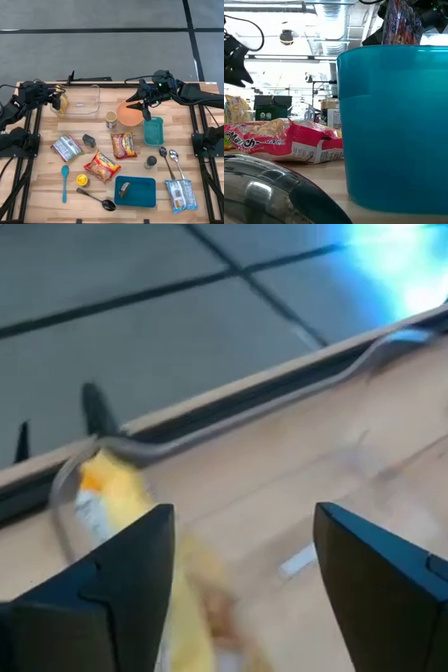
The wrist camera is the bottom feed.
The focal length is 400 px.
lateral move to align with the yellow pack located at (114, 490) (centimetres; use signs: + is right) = -5.2
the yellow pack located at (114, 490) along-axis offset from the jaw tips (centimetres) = 5.6
